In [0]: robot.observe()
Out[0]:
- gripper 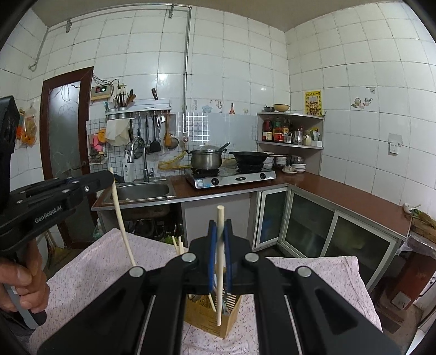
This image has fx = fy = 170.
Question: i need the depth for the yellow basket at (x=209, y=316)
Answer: approximately 24.9 centimeters

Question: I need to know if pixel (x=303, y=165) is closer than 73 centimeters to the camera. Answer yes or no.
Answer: no

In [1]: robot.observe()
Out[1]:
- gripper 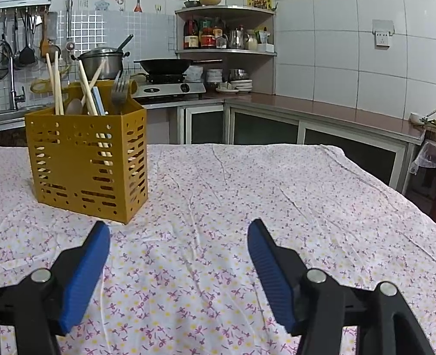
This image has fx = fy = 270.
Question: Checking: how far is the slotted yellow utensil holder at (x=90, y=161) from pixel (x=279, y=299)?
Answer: approximately 26.9 centimeters

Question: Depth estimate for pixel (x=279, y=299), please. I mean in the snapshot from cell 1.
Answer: approximately 8.2 centimeters

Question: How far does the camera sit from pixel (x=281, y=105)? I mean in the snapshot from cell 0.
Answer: approximately 153.2 centimeters

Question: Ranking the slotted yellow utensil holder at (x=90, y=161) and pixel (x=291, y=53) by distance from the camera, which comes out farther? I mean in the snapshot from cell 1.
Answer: pixel (x=291, y=53)

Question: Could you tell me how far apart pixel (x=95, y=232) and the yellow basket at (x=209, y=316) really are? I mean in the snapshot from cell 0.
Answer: approximately 139.9 centimeters

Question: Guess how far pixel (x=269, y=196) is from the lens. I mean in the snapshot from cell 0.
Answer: approximately 137.1 centimeters

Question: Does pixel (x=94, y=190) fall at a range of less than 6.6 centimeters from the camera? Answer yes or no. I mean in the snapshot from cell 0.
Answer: no

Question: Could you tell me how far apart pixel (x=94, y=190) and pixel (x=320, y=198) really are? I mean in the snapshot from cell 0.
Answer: approximately 128.6 centimeters

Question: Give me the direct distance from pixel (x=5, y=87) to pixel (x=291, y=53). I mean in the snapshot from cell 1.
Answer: approximately 189.6 centimeters

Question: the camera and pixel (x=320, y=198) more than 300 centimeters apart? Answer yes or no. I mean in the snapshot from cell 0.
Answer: no

